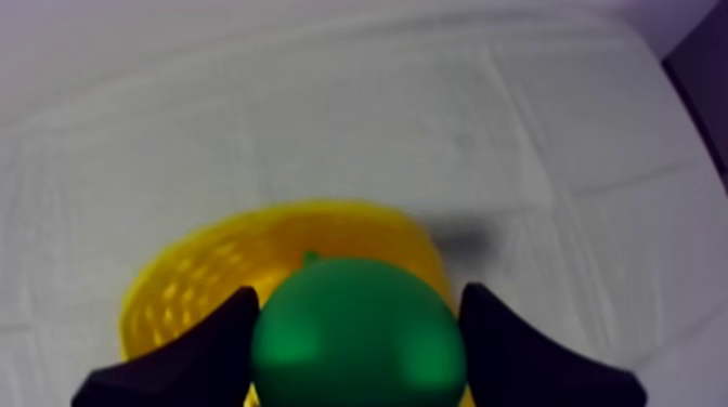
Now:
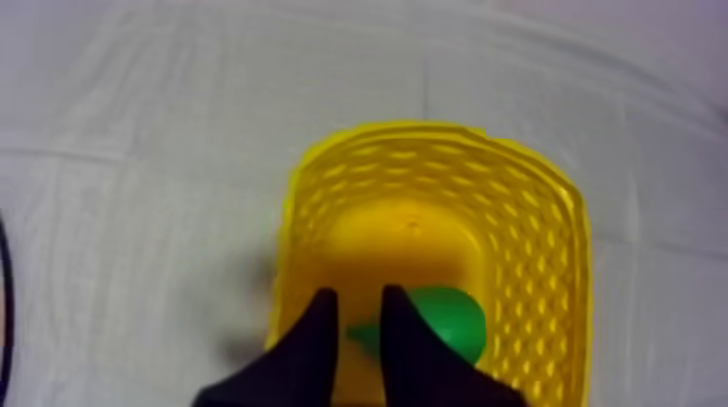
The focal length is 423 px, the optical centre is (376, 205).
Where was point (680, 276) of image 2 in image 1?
[615, 215]
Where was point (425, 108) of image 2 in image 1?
[263, 162]
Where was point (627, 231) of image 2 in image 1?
[533, 195]
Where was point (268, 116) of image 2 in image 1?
[125, 234]
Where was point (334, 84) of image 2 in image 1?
[171, 176]
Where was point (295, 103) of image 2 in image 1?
[143, 211]
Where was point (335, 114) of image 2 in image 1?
[180, 207]
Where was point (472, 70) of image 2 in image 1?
[303, 96]
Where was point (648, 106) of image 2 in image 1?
[522, 43]
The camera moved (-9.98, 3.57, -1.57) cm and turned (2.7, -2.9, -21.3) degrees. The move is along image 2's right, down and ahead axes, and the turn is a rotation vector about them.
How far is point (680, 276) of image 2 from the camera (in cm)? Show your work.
Same point in image 1: (615, 215)
Lens distortion: too large to triangulate
Depth by eye ≈ 35.6 cm
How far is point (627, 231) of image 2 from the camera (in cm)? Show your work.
Same point in image 1: (533, 195)
Lens distortion: too large to triangulate
Depth by eye ≈ 35.6 cm
